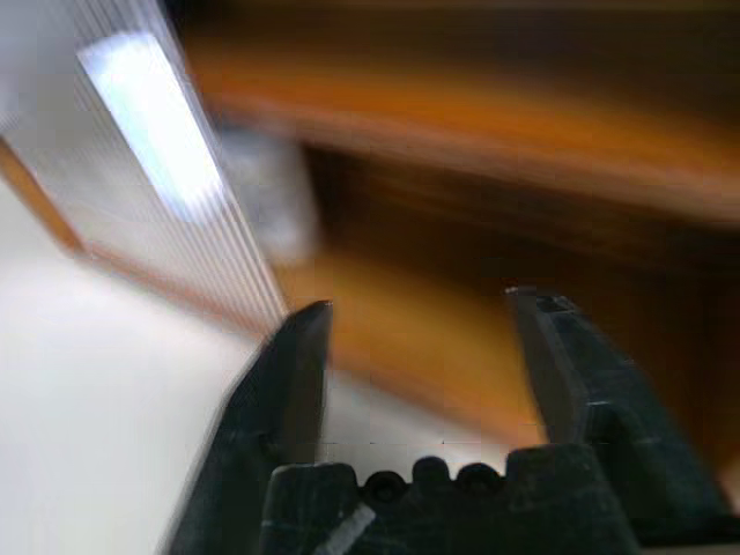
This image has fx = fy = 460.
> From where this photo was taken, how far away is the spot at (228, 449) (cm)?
6.8 centimetres
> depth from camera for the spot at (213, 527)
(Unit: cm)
6.2 centimetres
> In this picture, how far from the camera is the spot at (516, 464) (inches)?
2.5 inches
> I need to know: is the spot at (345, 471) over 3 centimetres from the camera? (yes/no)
yes
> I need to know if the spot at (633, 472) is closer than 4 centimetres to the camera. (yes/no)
no
